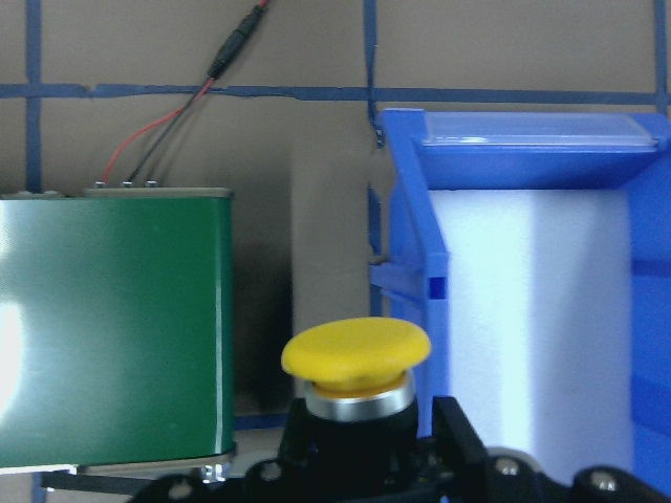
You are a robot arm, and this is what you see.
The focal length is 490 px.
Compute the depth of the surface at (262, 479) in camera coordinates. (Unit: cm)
10.9
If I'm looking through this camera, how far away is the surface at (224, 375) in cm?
28.6
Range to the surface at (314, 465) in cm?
13.4
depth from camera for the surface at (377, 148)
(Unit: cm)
36.4
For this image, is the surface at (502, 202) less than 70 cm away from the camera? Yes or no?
Yes
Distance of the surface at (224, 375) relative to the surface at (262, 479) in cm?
18.4
